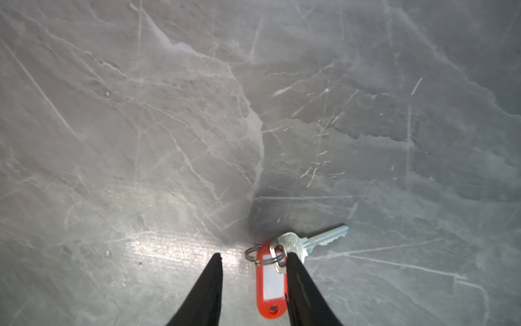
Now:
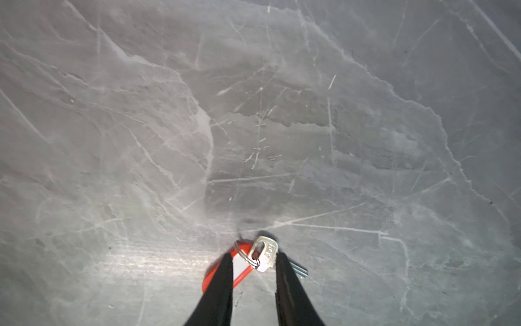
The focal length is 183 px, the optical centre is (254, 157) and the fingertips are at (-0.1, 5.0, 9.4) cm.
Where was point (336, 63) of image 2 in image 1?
[424, 63]
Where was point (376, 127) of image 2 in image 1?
[467, 146]
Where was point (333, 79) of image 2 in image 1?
[418, 83]
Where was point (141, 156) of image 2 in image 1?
[180, 163]
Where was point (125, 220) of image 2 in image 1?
[158, 234]
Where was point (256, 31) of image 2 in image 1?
[327, 17]
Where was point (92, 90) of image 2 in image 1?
[130, 82]
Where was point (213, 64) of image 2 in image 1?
[272, 57]
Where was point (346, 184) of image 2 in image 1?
[420, 213]
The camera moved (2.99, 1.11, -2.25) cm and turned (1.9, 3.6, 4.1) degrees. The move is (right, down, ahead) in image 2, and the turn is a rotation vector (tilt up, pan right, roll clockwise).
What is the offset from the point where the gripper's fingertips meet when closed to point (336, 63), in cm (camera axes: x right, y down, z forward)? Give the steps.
In image 1: (424, 63)
Lens distortion: small
With the camera's turn undone = (424, 63) rotated by (-1.9, -3.6, -4.1) degrees = (395, 65)
Shift in x = 395 - 336 = 59 px
Pixels from centre = 395 - 254 = 141 px
Depth = (focal length × move right - pixels from centre × move ahead) / shift = (183 × 2.99 - 141 × (-2.25)) / 59 = (547.17 - (-317.25)) / 59 = 864.42 / 59 = 14.7 cm
Right of the camera ≈ 6.6 cm
Down from the camera ≈ -7.0 cm
From the fingertips = (right, down, depth) - fingertips = (6.6, -7.0, 14.7) - (-0.1, 5.0, 9.4) = (6.7, -12.0, 5.3) cm
Would the fingertips close on that exact spot? no
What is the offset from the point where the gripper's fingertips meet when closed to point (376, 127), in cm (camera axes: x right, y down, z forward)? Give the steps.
In image 1: (467, 146)
Lens distortion: small
With the camera's turn undone = (467, 146) rotated by (-1.9, -3.6, -4.1) degrees = (440, 139)
Shift in x = 440 - 376 = 64 px
Pixels from centre = 440 - 254 = 186 px
Depth = (focal length × move right - pixels from centre × move ahead) / shift = (183 × 2.99 - 186 × (-2.25)) / 64 = (547.17 - (-418.5)) / 64 = 965.67 / 64 = 15.1 cm
Right of the camera ≈ 10.1 cm
Down from the camera ≈ -2.3 cm
From the fingertips = (right, down, depth) - fingertips = (10.1, -2.3, 15.1) - (-0.1, 5.0, 9.4) = (10.2, -7.3, 5.7) cm
Would the fingertips close on that exact spot? no
